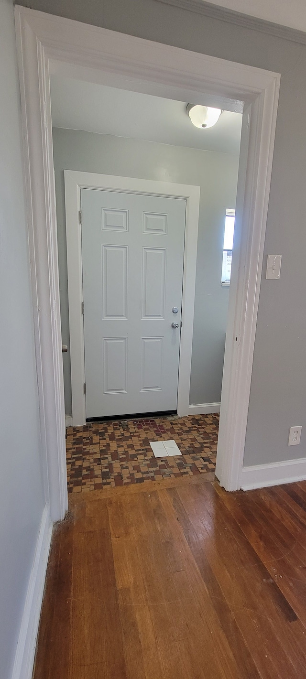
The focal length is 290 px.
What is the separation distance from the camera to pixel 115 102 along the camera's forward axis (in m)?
1.65

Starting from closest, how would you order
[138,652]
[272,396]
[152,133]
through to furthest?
1. [138,652]
2. [272,396]
3. [152,133]

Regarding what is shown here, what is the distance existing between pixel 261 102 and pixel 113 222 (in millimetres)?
1223

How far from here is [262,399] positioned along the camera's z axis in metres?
1.57

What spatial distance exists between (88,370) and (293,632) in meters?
1.86

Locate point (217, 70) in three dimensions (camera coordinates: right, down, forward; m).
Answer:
(0.26, -1.10, 1.17)

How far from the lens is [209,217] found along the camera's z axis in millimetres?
2371

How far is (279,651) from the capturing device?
92cm

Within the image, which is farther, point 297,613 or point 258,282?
point 258,282

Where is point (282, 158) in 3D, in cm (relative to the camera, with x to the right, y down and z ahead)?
(59, -83, 132)

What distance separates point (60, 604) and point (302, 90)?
7.61ft

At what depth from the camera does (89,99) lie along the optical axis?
5.36 ft

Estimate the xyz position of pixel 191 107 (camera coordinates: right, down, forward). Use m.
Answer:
(0.22, -1.34, 1.66)

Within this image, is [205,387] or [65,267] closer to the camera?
[65,267]

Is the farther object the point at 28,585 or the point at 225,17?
the point at 225,17

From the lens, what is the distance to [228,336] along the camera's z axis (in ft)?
5.08

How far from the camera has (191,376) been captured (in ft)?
8.56

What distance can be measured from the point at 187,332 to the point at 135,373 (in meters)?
0.58

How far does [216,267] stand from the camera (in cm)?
248

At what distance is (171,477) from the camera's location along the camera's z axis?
1741mm

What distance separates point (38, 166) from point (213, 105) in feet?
2.81

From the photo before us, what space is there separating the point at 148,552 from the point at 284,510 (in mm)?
757

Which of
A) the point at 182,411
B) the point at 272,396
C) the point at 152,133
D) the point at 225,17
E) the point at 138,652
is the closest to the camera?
the point at 138,652
